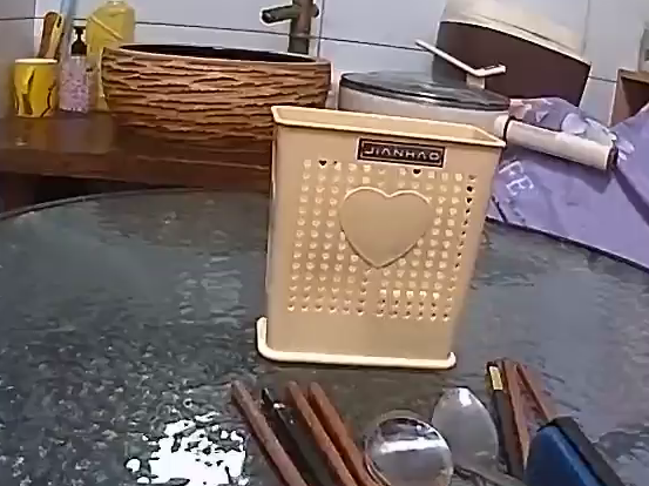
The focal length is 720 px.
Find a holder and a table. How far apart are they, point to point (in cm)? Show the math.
Holder: pixel (377, 243), depth ≈ 44.1 cm
Table: pixel (31, 325), depth ≈ 48.5 cm
Offset across the image ≈ 23.8 cm
Depth offset = 48.5 - 44.1 = 4.4 cm
Distance = sqrt(offset across the image^2 + depth offset^2) = sqrt(23.8^2 + 4.4^2) = 24.2 cm
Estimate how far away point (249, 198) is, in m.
0.871
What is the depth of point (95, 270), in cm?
60.0
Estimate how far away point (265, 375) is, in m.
0.448
